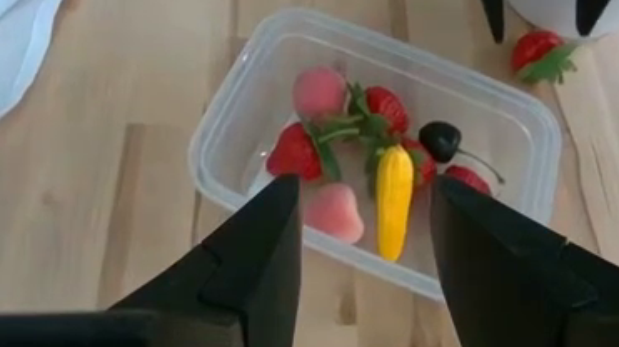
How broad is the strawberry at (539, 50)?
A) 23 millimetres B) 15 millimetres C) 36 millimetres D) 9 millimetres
C
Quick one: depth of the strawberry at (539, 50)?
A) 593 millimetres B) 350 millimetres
B
